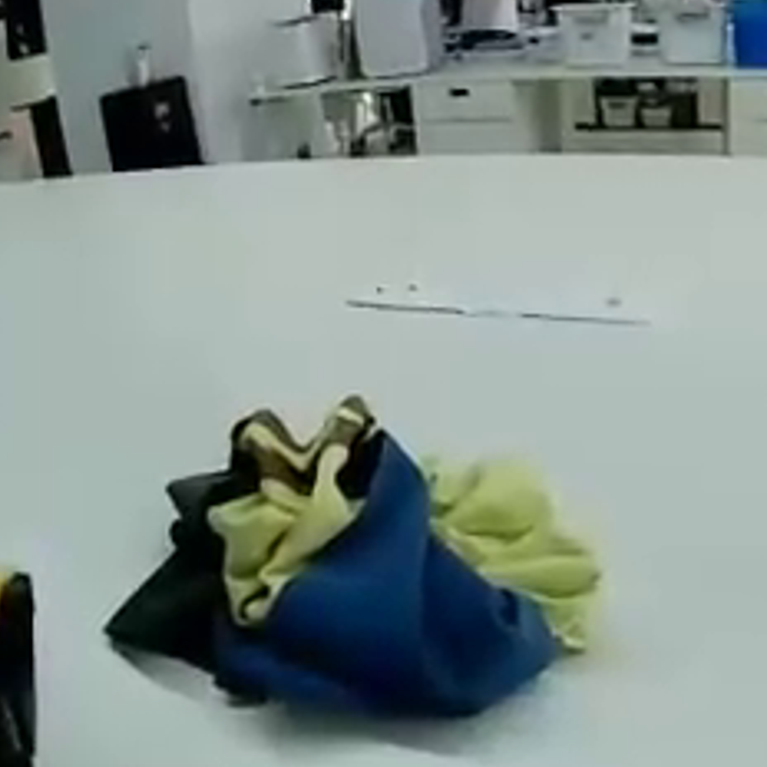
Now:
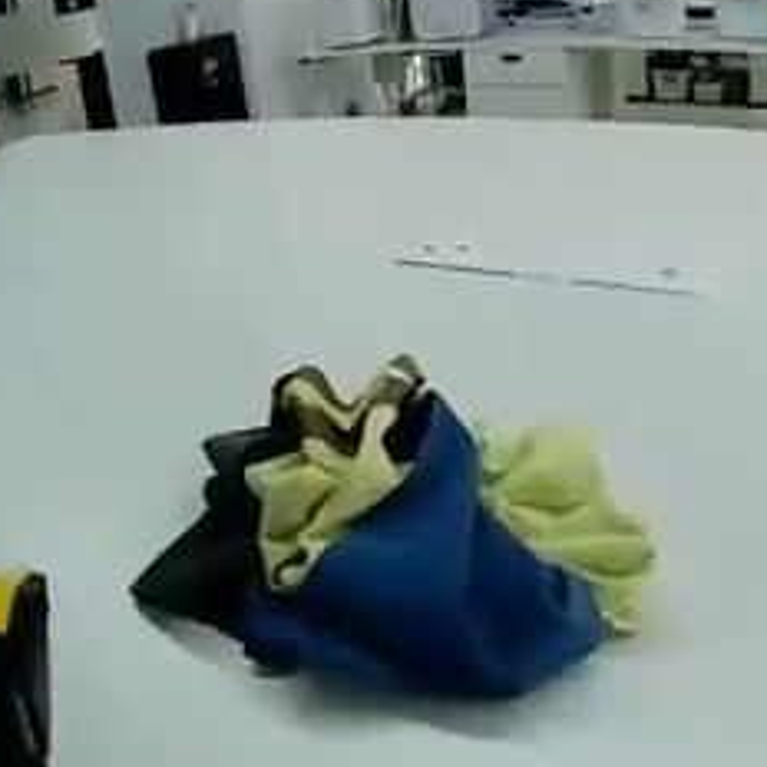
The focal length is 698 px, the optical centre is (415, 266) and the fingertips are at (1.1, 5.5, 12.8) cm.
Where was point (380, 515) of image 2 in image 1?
[335, 550]
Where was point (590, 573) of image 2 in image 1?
[538, 595]
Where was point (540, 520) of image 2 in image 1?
[490, 547]
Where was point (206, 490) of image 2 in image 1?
[172, 532]
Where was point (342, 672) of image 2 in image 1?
[310, 699]
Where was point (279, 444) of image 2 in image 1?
[239, 486]
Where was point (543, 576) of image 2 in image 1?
[493, 600]
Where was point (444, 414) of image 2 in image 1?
[393, 452]
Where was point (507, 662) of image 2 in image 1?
[463, 683]
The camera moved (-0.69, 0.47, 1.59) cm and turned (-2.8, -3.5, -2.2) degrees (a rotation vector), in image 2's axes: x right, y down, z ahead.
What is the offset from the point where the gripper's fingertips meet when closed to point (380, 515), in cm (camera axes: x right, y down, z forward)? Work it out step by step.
Match in image 1: (335, 550)
Lens distortion: too large to triangulate
Depth ~ 28.6 cm
Right of the camera ~ -1.5 cm
Down from the camera ~ 10.7 cm
From the fingertips = (right, down, depth) - fingertips = (-1.5, 10.7, 28.6) - (1.1, 5.5, 12.8) = (-2.6, 5.2, 15.8) cm
Would the fingertips close on that exact spot? no
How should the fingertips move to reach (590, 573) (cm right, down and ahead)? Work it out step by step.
Match in image 1: (538, 595)
Lens distortion: too large to triangulate
Depth ~ 26.8 cm
Right of the camera ~ 7.4 cm
Down from the camera ~ 13.0 cm
From the fingertips = (right, down, depth) - fingertips = (7.4, 13.0, 26.8) - (1.1, 5.5, 12.8) = (6.3, 7.5, 14.0) cm
Would the fingertips close on that exact spot? no
